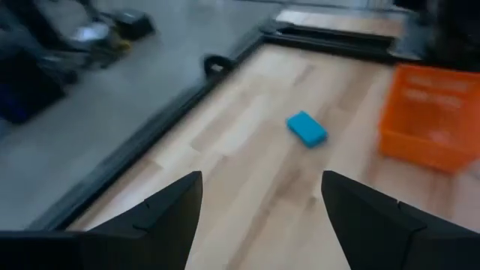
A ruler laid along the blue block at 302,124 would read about 6cm.
